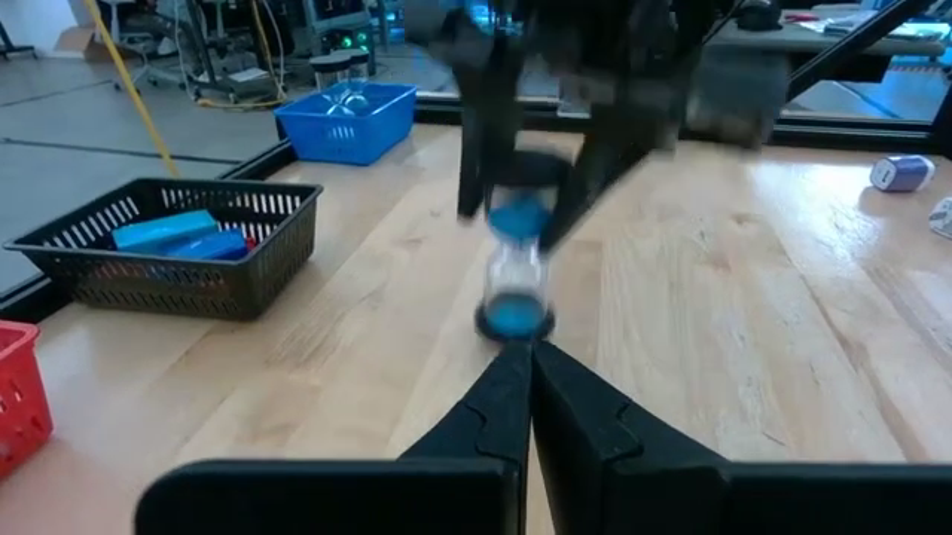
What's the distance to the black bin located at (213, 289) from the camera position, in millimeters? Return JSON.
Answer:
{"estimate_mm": 282}
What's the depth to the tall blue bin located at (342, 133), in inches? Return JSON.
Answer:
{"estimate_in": 20.0}
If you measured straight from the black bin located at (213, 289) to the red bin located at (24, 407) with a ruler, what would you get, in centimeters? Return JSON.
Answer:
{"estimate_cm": 9.7}
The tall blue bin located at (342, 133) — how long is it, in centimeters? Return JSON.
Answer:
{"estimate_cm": 15.3}
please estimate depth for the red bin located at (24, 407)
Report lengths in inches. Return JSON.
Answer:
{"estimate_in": 8.4}
